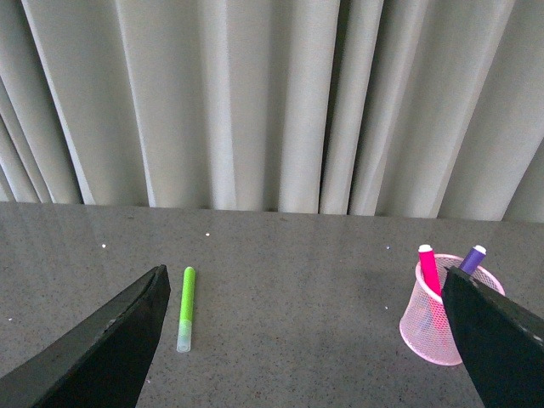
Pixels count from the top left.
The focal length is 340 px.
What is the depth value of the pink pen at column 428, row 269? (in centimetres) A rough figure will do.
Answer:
36 centimetres
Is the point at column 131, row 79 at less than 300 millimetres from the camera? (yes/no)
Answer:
No
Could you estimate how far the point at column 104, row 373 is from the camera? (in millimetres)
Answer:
69 millimetres
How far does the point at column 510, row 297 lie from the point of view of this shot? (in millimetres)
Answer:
493 millimetres
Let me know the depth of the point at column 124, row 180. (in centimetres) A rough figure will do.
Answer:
67 centimetres
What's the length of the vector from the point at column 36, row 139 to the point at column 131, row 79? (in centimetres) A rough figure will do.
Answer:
21 centimetres
